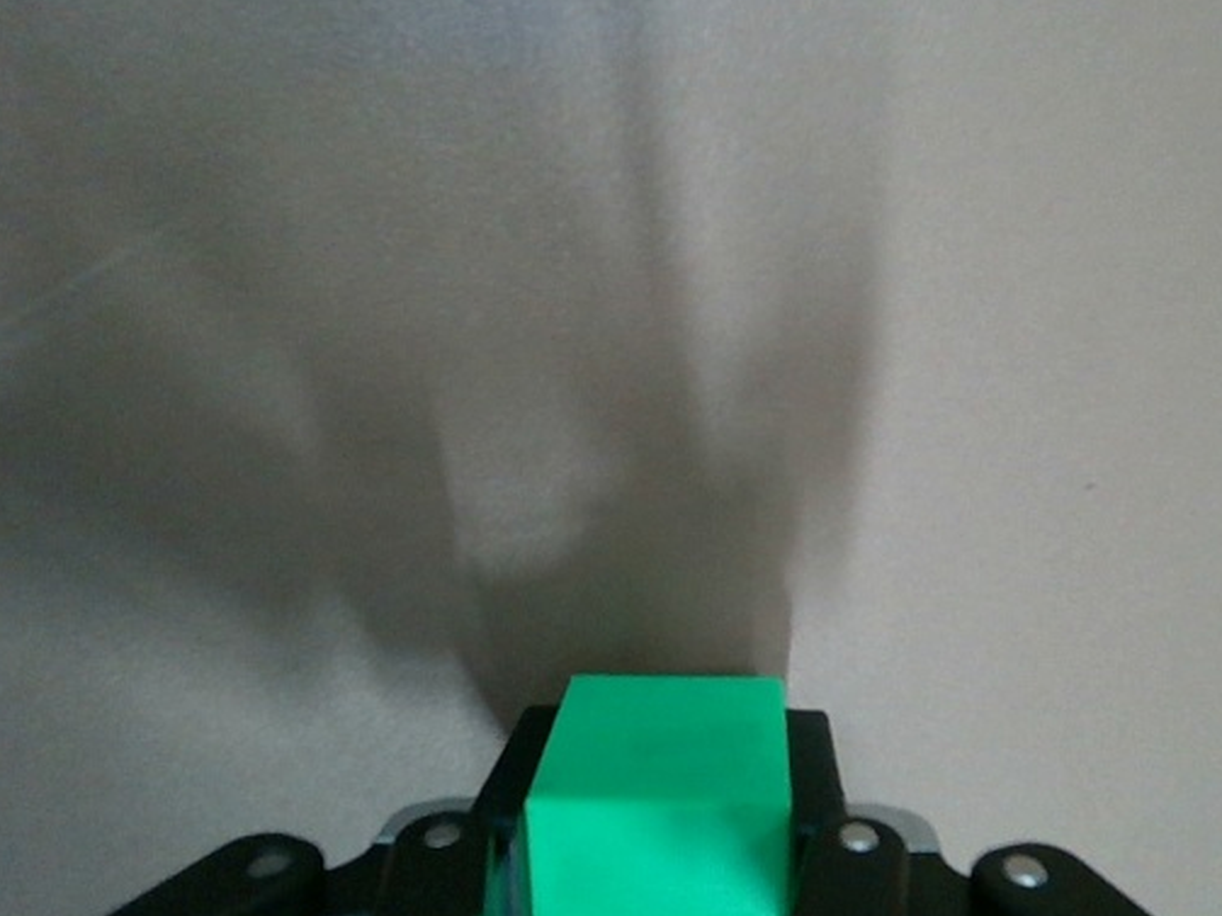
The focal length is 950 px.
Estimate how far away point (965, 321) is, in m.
0.158
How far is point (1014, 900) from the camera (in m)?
0.104
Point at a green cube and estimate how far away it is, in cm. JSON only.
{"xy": [659, 807], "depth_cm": 12.0}
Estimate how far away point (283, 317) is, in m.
0.138
